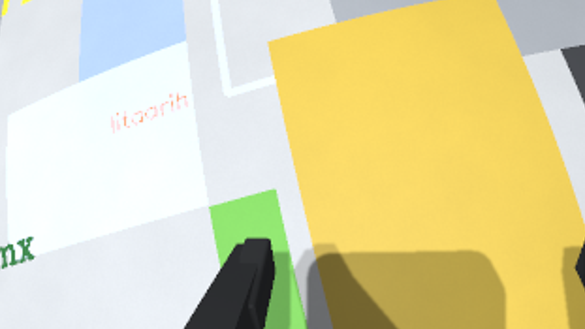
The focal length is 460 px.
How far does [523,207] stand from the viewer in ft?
0.380

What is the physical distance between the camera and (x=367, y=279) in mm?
119

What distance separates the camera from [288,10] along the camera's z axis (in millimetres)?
149

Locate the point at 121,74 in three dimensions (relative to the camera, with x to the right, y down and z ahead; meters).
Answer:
(-0.061, -0.032, 0.156)

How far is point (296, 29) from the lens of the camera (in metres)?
0.146

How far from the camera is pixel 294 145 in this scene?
5.29 inches

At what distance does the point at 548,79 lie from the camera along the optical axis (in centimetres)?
12.5

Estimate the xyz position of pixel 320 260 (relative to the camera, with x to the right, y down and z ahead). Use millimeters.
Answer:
(7, 26, 123)

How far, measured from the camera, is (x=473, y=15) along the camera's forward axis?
5.35 inches

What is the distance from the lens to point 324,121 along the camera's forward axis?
0.442ft

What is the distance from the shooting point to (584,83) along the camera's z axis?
12.2 cm
